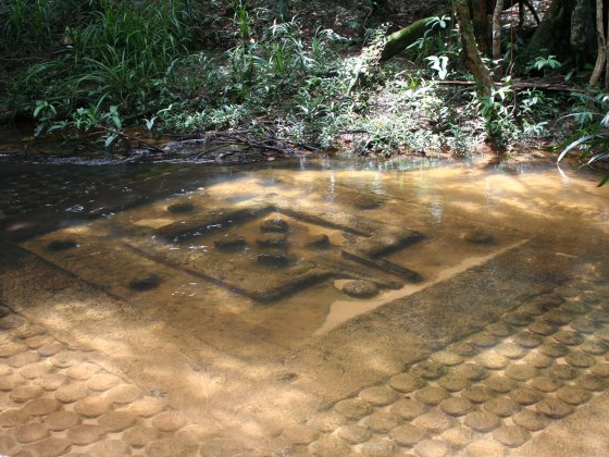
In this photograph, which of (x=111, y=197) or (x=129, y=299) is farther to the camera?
(x=111, y=197)

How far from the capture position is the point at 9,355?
2604mm

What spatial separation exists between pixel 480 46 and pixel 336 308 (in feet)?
13.4

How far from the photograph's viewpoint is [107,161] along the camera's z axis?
17.2ft

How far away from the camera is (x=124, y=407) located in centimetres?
227

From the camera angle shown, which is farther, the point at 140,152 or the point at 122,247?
the point at 140,152

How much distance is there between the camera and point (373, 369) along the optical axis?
242 centimetres

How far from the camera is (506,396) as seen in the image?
2.23 metres

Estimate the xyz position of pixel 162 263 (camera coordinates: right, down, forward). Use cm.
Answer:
(-66, 16, 333)

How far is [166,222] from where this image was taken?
3872mm

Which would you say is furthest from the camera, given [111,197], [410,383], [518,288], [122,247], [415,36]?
[415,36]

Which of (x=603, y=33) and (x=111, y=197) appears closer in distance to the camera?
(x=111, y=197)

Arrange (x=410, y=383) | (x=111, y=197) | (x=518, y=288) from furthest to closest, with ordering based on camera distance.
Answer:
(x=111, y=197), (x=518, y=288), (x=410, y=383)

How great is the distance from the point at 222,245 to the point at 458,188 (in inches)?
61.5

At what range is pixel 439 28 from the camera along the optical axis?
259 inches

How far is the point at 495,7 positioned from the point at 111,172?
333 centimetres

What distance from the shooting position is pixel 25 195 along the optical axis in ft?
14.6

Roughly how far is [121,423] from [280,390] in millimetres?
506

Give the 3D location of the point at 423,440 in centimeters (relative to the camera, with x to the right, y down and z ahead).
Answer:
(34, 61, 205)

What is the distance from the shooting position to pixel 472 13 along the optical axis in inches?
242

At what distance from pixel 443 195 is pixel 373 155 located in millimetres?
1104

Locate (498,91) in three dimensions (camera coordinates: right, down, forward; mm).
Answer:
(1448, -1018, 5271)

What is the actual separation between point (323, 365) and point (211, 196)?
205 cm
